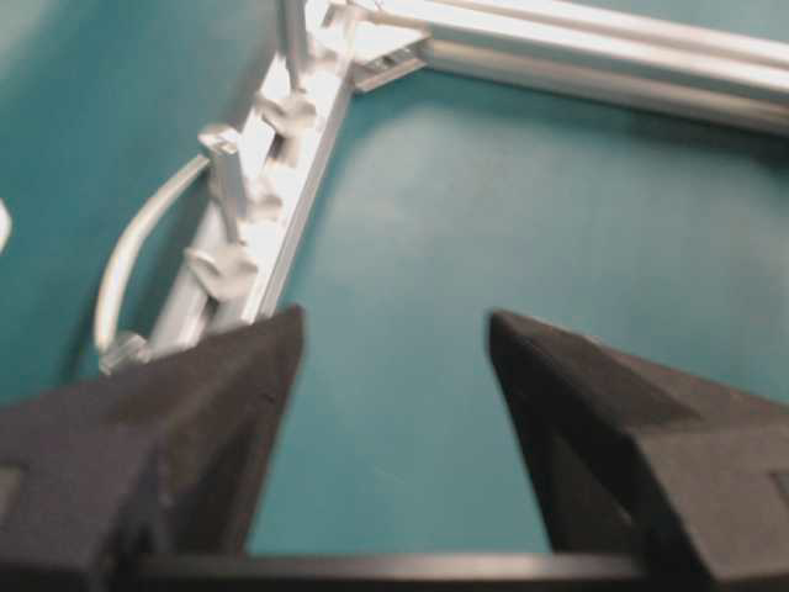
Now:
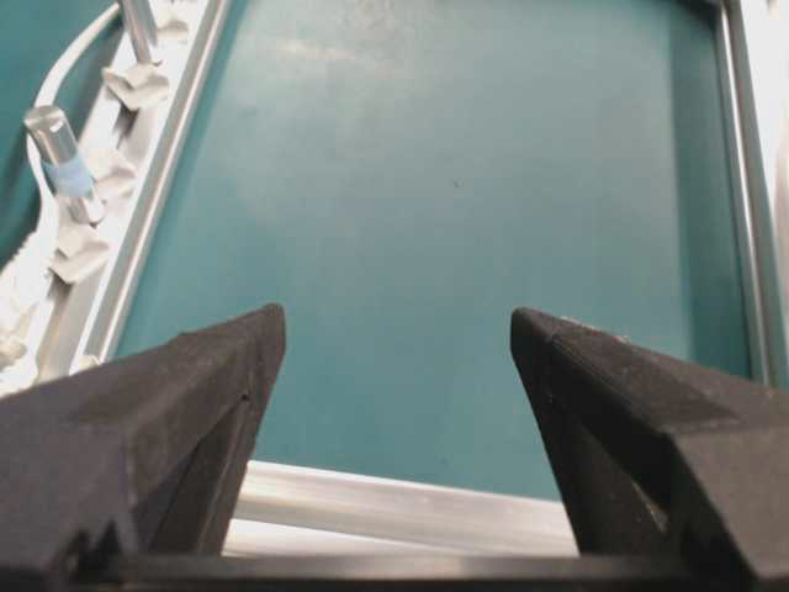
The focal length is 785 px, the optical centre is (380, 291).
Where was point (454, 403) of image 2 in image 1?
out of view
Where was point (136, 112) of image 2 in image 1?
[223, 303]
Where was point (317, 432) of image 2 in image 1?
out of view
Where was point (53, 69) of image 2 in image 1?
[131, 227]
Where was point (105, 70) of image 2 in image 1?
[186, 251]
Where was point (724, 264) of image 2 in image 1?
out of view
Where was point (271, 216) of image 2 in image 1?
[360, 421]
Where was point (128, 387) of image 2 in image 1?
on the gripper
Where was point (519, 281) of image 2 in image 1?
hidden
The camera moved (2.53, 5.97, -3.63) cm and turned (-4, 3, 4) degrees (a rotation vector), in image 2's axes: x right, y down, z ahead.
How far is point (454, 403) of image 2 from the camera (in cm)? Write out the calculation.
Same point in image 1: out of view, so can't triangulate
Depth by eye ≈ 29.0 cm
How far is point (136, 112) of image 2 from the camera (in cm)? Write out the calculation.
Same point in image 1: (223, 303)
Lens distortion: small
Without the rotation = (223, 303) rotated by (4, -3, -4) degrees = (179, 261)
Shift in y = 261 - 112 = 149 px
Pixels from centre = 261 - 291 = -30 px
Depth = (focal length × move down - pixels from centre × move ahead) / shift = (785 × 5.97 - (-30) × (-3.63)) / 149 = (4686.45 - 108.9) / 149 = 4577.55 / 149 = 30.7 cm
